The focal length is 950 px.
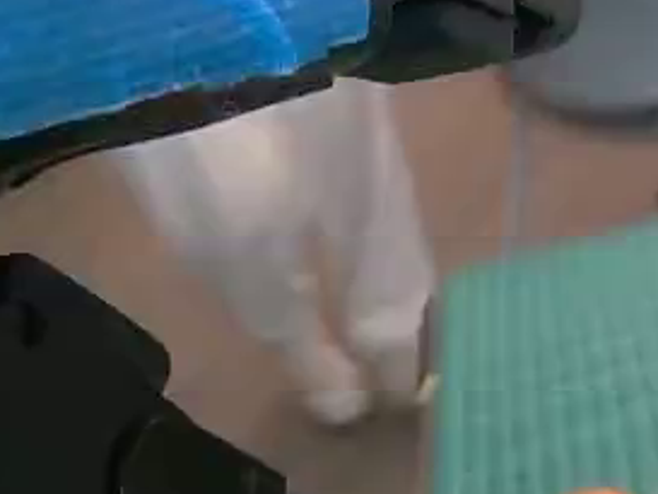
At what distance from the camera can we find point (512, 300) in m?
0.417

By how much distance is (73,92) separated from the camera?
0.062 metres

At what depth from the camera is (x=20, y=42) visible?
6.0cm

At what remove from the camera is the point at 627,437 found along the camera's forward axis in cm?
31.9

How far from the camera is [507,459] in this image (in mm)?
333

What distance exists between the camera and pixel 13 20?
0.060 m

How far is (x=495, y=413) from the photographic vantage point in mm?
356

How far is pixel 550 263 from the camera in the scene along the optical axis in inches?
16.85

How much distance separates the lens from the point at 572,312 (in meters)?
0.392
